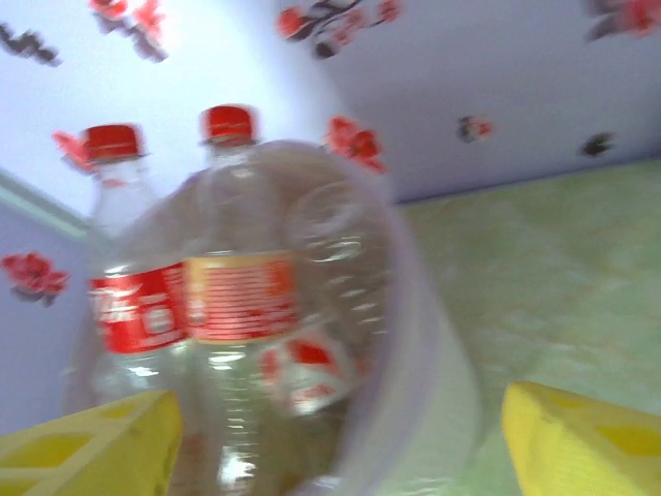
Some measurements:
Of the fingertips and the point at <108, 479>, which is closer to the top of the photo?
The fingertips are closer to the top edge than the point at <108, 479>.
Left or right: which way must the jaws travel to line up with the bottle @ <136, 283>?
That's left.
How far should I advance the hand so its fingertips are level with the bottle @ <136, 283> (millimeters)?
About 125 mm along the axis.
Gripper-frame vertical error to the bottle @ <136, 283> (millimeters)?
The gripper should go 39 mm down.
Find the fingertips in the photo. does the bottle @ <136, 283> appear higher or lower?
In the photo, the bottle @ <136, 283> appears higher than the fingertips.
